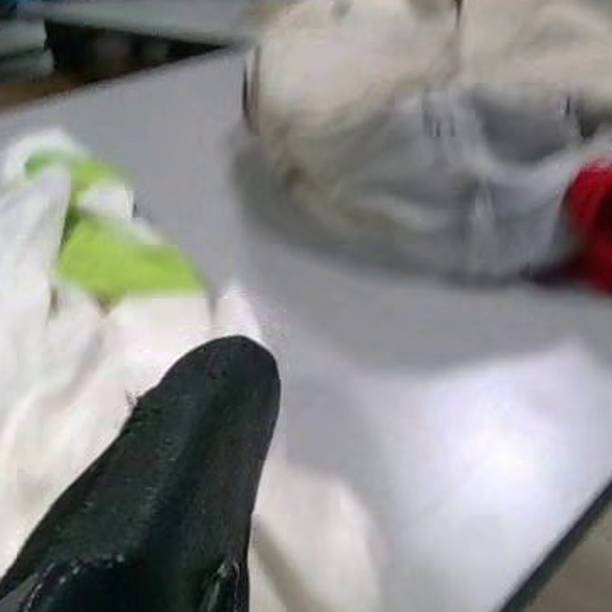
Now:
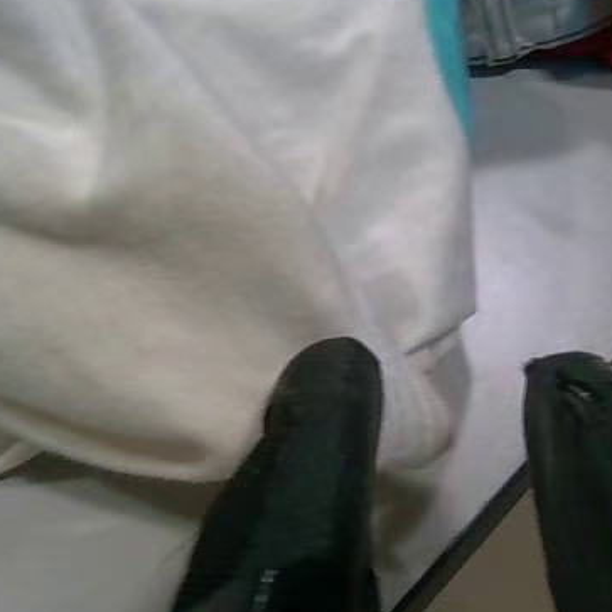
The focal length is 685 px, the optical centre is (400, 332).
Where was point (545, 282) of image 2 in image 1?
[536, 450]
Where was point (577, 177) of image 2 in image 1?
[558, 369]
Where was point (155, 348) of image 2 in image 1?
hidden
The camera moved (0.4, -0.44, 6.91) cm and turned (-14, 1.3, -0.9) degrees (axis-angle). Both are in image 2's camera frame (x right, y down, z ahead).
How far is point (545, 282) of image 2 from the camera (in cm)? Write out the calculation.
Match in image 1: (536, 450)
Lens distortion: small
With the camera's turn undone = (536, 450) rotated by (14, -1.3, 0.9) degrees = (518, 283)
Disparity in x = 518 − 545 = -27 px
Pixels from centre = 518 − 400 = 118 px
Depth = (focal length × move right − pixels from centre × move ahead) / disparity = (685 × 0.4 − 118 × 6.91) / (-27) = (274 − 815.38) / (-27) = -541.38 / (-27) = 20.1 cm
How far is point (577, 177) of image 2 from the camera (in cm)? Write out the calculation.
Match in image 1: (558, 369)
Lens distortion: small
With the camera's turn undone = (558, 369) rotated by (14, -1.3, 0.9) degrees = (545, 203)
Disparity in x = 545 − 577 = -32 px
Pixels from centre = 545 − 400 = 145 px
Depth = (focal length × move right − pixels from centre × move ahead) / disparity = (685 × 0.4 − 145 × 6.91) / (-32) = (274 − 1001.95) / (-32) = -727.95 / (-32) = 22.7 cm
